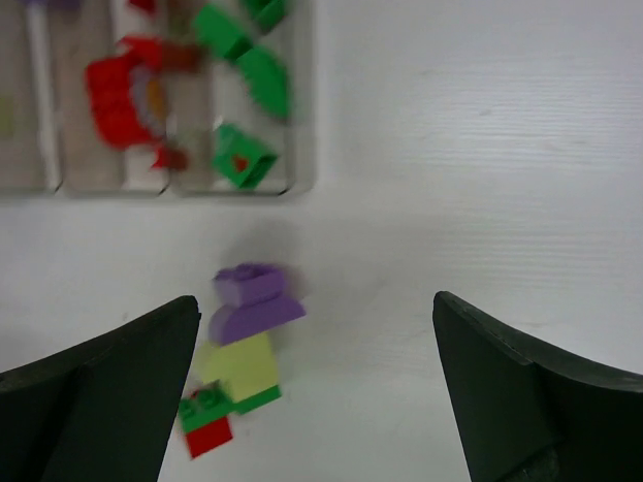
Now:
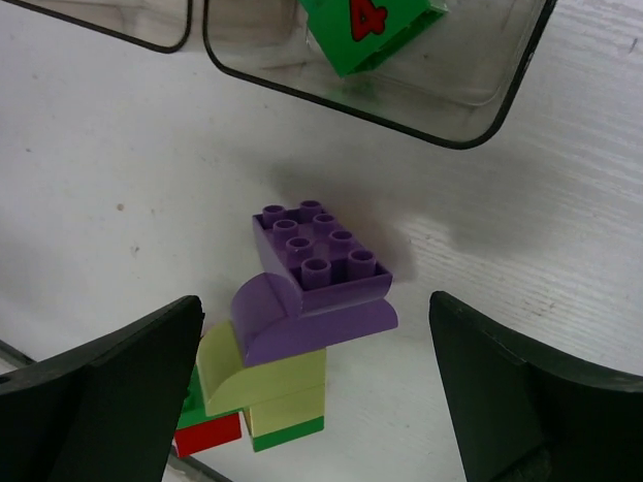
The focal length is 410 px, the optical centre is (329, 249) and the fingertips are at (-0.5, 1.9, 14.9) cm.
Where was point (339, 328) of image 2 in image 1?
[271, 318]
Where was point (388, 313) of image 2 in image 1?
[297, 307]
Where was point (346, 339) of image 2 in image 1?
[276, 324]
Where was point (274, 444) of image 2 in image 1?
[250, 409]
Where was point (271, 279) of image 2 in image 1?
[228, 304]
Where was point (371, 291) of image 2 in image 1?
[277, 281]
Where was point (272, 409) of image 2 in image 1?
[244, 379]
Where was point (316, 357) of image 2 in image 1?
[262, 339]
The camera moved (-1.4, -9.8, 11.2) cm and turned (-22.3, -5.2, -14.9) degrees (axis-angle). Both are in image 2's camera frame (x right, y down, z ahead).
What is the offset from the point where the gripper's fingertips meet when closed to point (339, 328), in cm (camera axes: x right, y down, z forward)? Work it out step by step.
In image 1: (271, 318)
Lens distortion: small
With the camera's turn undone = (271, 318) rotated by (22.3, 5.2, 14.9) degrees = (313, 145)
Parallax in y = 145 - 328 = -183 px
Pixels from centre = 145 - 249 = -104 px
Depth = (focal length · move down - pixels from centre · move ahead) / parallax = (410 · (-9.8) - (-104) · 11.2) / (-183) = (-4018 - (-1164.8)) / (-183) = -2853.2 / (-183) = 15.6 cm
Right of the camera = (x - centre x) · depth / focal length = (339 - 329) · 15.6 / 410 = 0.4 cm
Down from the camera = (y - centre y) · depth / focal length = (328 - 249) · 15.6 / 410 = 3.0 cm
Offset = (right, down, depth) - fingertips = (0.4, 3.0, 15.6) - (-0.5, 1.9, 14.9) = (0.9, 1.1, 0.7) cm
Between the fingers? maybe
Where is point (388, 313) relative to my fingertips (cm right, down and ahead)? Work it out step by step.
In image 1: (297, 307)
Lens distortion: small
With the camera's turn undone = (297, 307) rotated by (22.3, 5.2, 14.9) degrees = (341, 141)
Parallax in y = 141 - 313 = -172 px
Pixels from centre = 141 - 249 = -108 px
Depth = (focal length · move down - pixels from centre · move ahead) / parallax = (410 · (-9.8) - (-108) · 11.2) / (-172) = (-4018 - (-1209.6)) / (-172) = -2808.4 / (-172) = 16.3 cm
Right of the camera = (x - centre x) · depth / focal length = (388 - 329) · 16.3 / 410 = 2.3 cm
Down from the camera = (y - centre y) · depth / focal length = (313 - 249) · 16.3 / 410 = 2.5 cm
Offset = (right, down, depth) - fingertips = (2.3, 2.5, 16.3) - (-0.5, 1.9, 14.9) = (2.8, 0.6, 1.4) cm
Between the fingers? maybe
